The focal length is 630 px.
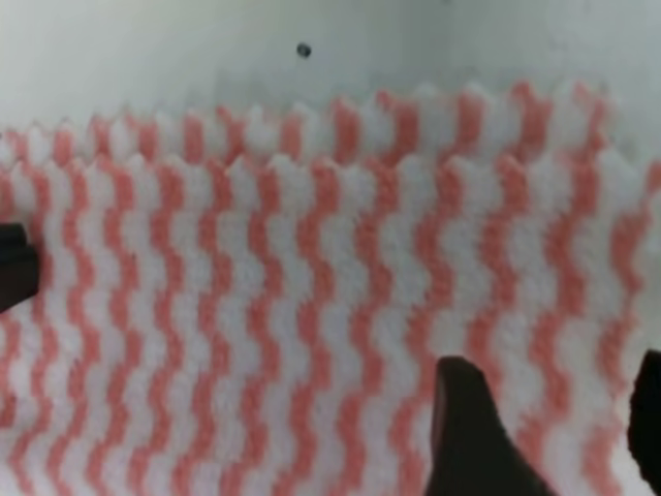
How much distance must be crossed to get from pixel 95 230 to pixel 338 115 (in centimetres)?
7.9

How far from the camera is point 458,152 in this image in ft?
0.483

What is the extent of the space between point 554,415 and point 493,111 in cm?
7.0

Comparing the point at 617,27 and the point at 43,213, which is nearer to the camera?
the point at 617,27

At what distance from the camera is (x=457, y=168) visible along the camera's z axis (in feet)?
0.476

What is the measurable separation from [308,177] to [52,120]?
0.294ft

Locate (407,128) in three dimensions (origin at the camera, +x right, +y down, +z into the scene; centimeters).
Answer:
(2.2, -3.4, 15.5)

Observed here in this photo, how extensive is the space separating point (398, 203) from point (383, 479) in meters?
0.067

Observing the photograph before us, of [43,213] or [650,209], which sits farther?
[43,213]

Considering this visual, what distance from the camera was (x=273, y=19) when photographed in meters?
0.166

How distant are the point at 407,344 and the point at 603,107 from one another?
0.070 m

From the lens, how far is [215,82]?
0.174m

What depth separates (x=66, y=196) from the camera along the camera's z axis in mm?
188

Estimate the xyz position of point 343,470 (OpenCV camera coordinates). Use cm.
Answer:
(0.6, 5.1, 15.6)

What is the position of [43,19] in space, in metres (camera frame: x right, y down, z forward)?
(-0.083, -0.075, 0.191)

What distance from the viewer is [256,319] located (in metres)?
0.163

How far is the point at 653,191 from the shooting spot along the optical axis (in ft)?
0.442

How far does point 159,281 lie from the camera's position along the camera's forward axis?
17.3cm

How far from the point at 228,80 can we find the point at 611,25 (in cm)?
9.5

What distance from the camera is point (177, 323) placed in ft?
0.563
